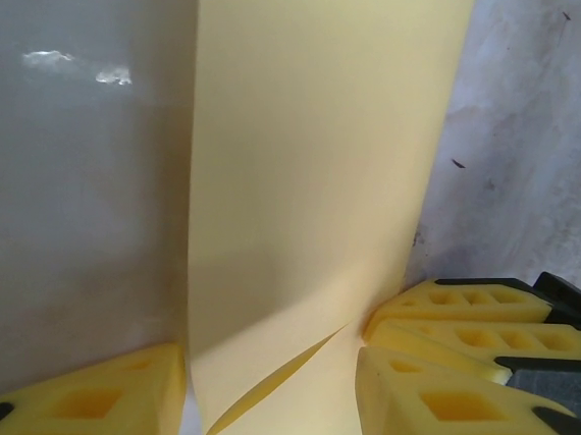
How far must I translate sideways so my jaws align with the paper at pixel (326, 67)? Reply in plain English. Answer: Laterally, the paper at pixel (326, 67) lies away from the gripper tips by 1.3 centimeters right.
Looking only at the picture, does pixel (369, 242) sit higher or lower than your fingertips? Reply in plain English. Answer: In the picture, pixel (369, 242) appears higher than the fingertips.
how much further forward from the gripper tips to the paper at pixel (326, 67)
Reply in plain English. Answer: The gripper's remaining advance to be level with the paper at pixel (326, 67) is 3.0 centimeters.
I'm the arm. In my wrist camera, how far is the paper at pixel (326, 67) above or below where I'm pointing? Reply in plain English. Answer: For the arm to point straight at the paper at pixel (326, 67), its up/down shift in the gripper's own frame is 6.3 centimeters up.
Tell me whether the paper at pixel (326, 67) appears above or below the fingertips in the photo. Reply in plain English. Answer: The paper at pixel (326, 67) appears above the fingertips in the photo.
